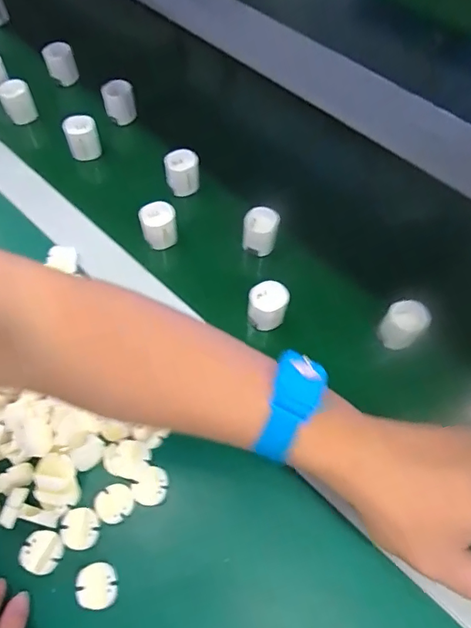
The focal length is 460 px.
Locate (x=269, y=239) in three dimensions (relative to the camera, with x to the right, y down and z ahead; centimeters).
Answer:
(3.0, -6.6, 43.7)

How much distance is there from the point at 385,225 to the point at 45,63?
0.67 m

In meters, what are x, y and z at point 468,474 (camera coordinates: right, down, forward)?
(0.116, 0.083, 0.232)

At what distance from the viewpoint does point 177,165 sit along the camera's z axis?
19.11 inches

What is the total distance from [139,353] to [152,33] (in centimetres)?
89.3

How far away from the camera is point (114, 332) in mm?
252

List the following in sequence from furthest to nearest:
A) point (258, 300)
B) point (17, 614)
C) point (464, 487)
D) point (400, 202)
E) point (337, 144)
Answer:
point (400, 202) → point (337, 144) → point (258, 300) → point (17, 614) → point (464, 487)

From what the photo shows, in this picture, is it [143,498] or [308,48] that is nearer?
[143,498]

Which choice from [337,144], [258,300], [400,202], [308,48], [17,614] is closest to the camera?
[17,614]

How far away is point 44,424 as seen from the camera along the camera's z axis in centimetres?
31.7

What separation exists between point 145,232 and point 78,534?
0.862 ft

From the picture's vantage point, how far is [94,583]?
0.30 meters

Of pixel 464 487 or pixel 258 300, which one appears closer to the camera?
pixel 464 487

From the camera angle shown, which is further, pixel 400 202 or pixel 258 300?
pixel 400 202

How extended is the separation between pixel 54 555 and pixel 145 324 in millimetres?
187

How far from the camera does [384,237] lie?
97.1 cm

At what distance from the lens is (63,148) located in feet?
1.84

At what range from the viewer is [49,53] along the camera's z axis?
543mm

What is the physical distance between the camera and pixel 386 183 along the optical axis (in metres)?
0.88

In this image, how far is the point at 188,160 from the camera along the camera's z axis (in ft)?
1.59

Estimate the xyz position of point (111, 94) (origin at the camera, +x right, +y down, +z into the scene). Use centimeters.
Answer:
(-14.3, -24.2, 52.7)

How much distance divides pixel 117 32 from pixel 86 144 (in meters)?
0.57

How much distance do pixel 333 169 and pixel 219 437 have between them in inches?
28.18
